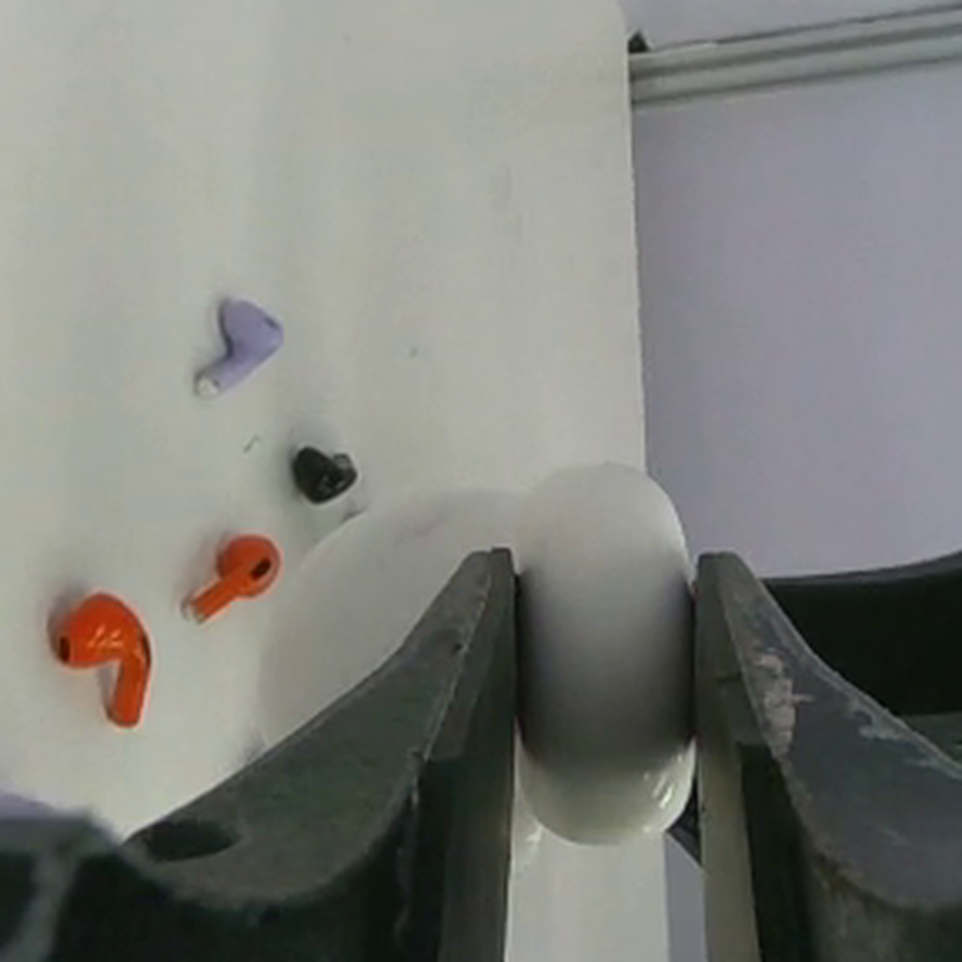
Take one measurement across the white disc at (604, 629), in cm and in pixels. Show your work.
Physical size ≈ 4.1 cm
Endpoints: (601, 465), (608, 839)
Size in pixels = √((608 − 601)² + (839 − 465)²) = 374 px
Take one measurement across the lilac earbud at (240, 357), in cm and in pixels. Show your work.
Physical size ≈ 2.3 cm
Endpoints: (231, 387), (257, 304)
Size in pixels = √((257 − 231)² + (387 − 304)²) = 87 px
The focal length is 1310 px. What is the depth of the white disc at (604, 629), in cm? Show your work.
Depth = focal length × physical size / size in pixels = 1310 × 4.1 / 374 = 14.4 cm
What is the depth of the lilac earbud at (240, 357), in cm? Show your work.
Depth = focal length × physical size / size in pixels = 1310 × 2.3 / 87 = 34.6 cm
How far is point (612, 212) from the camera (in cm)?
81.6
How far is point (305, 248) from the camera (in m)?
0.39
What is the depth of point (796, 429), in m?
0.89
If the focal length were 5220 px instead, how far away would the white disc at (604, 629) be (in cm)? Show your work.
Depth = focal length × physical size / size in pixels = 5220 × 4.1 / 374 = 57.2 cm
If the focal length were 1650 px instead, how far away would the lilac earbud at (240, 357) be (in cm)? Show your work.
Depth = focal length × physical size / size in pixels = 1650 × 2.3 / 87 = 43.6 cm
